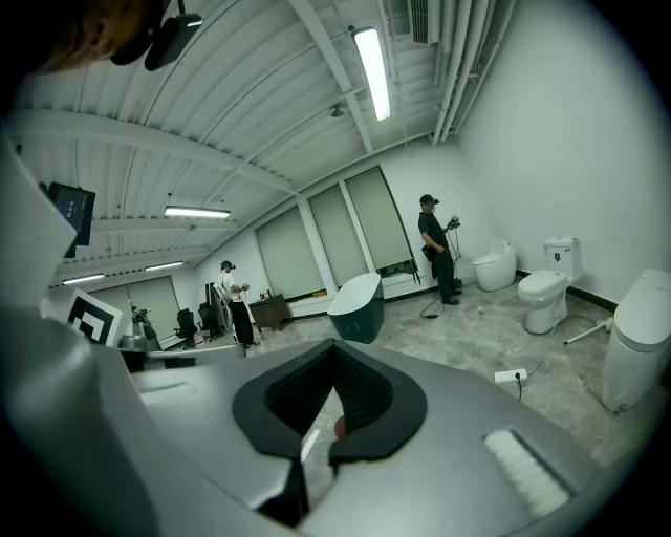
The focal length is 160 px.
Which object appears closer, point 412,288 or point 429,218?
point 429,218

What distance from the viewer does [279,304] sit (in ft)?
11.004

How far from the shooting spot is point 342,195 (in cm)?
298.6

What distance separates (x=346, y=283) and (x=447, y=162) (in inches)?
109.19

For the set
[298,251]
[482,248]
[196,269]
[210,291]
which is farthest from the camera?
[196,269]

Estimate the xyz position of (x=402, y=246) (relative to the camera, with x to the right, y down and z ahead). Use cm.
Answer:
(120.8, -30.0, 275.3)

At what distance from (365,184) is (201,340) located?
5115mm

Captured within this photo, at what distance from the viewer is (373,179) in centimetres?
275.5

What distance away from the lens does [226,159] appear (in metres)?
1.524

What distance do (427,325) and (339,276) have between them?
6.339 ft

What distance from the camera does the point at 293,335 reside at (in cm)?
273.9

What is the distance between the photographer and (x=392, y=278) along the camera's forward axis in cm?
274.7

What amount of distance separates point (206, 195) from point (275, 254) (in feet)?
6.384

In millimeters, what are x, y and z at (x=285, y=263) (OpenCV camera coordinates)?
(-1158, 7, 3578)

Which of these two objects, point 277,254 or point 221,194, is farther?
point 277,254

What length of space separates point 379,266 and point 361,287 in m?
0.660

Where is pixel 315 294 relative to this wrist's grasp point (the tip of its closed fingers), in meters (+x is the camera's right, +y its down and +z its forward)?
(-0.441, 0.614, 3.279)

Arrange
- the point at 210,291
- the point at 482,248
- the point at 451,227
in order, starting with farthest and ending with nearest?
the point at 210,291 > the point at 482,248 > the point at 451,227

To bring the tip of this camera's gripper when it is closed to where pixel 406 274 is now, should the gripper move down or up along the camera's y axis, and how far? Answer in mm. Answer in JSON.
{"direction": "down", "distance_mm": 139}

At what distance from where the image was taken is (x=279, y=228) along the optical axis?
351.6 cm

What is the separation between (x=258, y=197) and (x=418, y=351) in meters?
3.563

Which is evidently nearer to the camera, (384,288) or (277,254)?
(384,288)

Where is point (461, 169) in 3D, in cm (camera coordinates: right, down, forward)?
(214.9, -160.5, 204.1)

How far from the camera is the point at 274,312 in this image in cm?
320.1

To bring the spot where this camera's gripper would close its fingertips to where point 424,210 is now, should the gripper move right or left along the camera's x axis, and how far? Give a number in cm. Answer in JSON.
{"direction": "right", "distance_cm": 121.1}

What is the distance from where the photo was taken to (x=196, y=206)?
7.137 ft

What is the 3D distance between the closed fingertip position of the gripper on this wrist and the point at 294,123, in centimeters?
227.6
